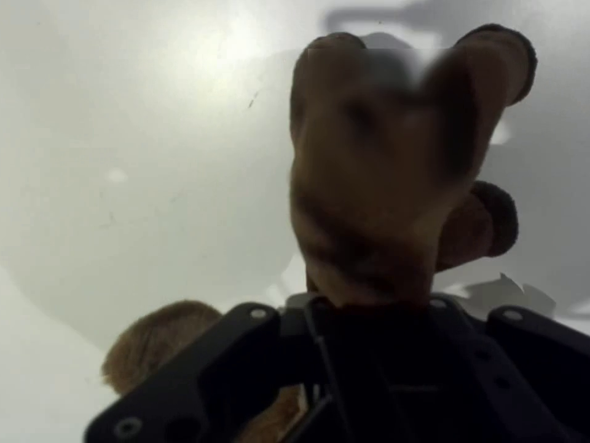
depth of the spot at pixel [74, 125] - 285 mm
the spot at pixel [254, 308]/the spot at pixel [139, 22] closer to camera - the spot at pixel [254, 308]
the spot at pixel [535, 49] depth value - 242 mm
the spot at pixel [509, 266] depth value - 290 mm
